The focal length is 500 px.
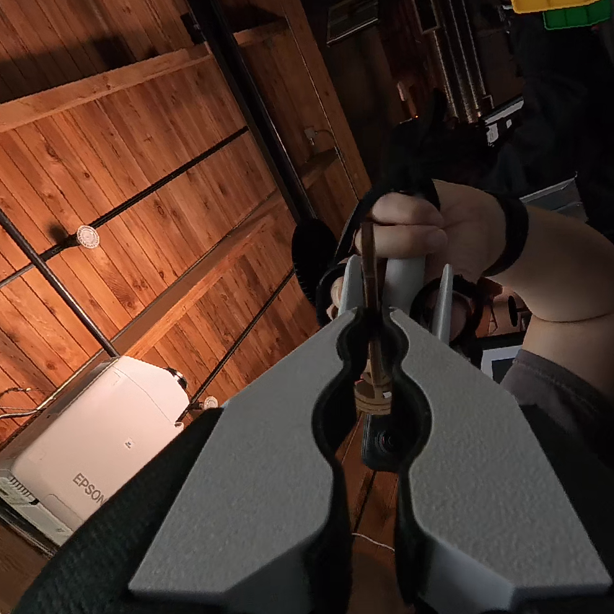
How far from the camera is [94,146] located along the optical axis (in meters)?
3.382

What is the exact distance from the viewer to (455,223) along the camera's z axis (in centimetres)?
30.6

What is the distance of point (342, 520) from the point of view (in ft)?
0.243

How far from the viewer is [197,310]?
3800 millimetres

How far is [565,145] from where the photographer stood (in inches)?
34.30

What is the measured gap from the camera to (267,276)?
4.591 metres

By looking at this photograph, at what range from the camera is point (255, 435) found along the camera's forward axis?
3.50 inches
